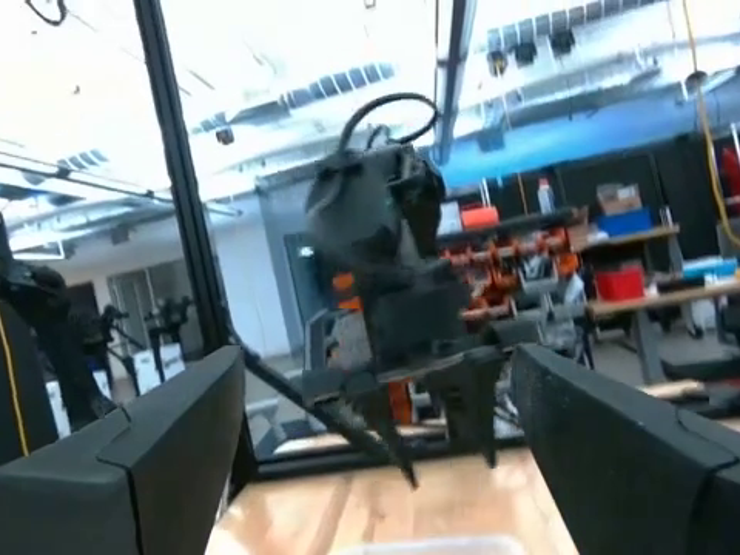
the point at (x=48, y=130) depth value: 3.354 m
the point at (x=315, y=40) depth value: 3.383 m
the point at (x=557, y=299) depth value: 2.087 m
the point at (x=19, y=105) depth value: 3.043 m
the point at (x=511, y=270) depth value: 2.145 m
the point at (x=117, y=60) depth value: 3.018 m
